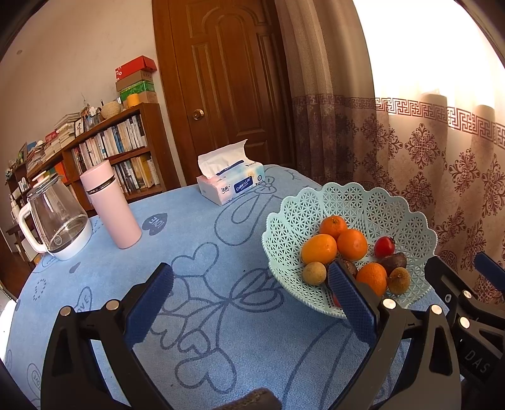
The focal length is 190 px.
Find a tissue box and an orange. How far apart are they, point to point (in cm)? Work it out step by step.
Tissue box: pixel (235, 180), depth ≈ 39.3 cm
Orange: pixel (319, 248), depth ≈ 20.7 cm
Difference across the image ≈ 14.9 cm
Depth difference = 39.3 - 20.7 = 18.6 cm
Distance = √(difference across the image² + depth difference²) = √(14.9² + 18.6²) = 23.8 cm
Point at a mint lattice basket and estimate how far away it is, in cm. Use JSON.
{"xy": [379, 214], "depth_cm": 24.4}
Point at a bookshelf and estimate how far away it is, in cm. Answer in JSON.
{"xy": [150, 113], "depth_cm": 93.8}
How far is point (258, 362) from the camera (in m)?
0.136
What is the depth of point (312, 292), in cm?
18.3
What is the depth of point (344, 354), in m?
0.125
